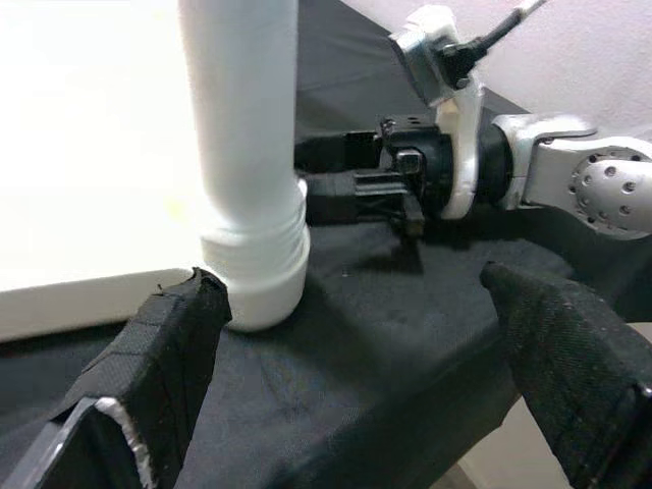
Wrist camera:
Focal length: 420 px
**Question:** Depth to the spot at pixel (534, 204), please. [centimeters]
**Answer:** 26.0

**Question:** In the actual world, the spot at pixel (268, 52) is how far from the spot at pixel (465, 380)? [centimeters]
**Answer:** 18.8

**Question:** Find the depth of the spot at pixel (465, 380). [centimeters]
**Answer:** 22.3

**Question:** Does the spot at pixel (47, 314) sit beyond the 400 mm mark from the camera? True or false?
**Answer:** false

